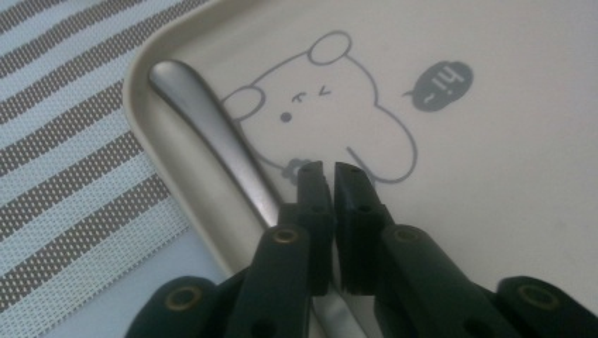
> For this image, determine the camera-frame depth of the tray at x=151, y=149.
About 10.8 cm
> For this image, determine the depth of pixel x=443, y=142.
About 12.4 cm
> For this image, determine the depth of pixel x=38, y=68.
About 13.3 cm
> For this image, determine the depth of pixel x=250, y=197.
About 11.5 cm
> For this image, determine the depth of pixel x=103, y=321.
About 10.4 cm
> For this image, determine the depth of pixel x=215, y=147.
About 11.9 cm
